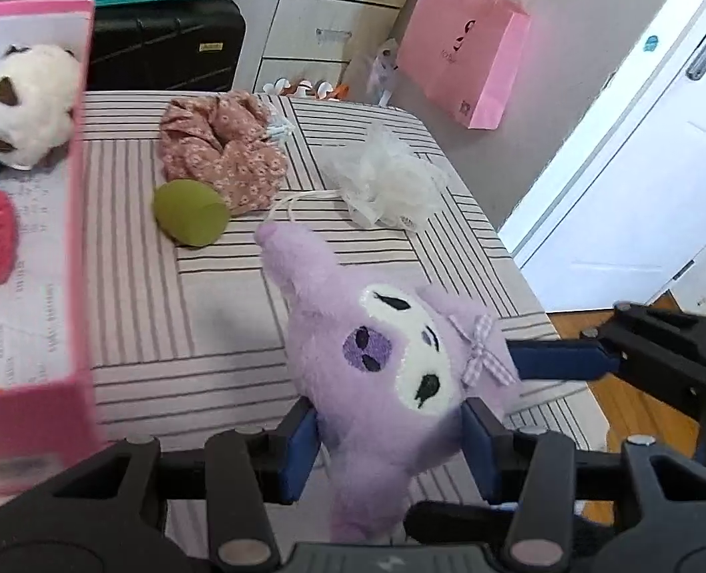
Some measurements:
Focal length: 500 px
What's the depth to the purple plush toy seen at column 385, row 375?
Answer:
14.3 cm.
How far is the green cup seen at column 189, row 212 from me, looking through this camera?
Answer:
About 29.3 cm.
Which is the far one, the point at column 199, row 153 or the point at column 692, row 323?
Answer:
the point at column 199, row 153
How much distance separates the camera from the striped table seen at column 185, row 309?
Answer:
It's roughly 28.6 cm from the lens.
The point at column 702, row 411 from the floral cloth seen at column 225, row 152, distance?
Answer:
I get 30.9 cm.
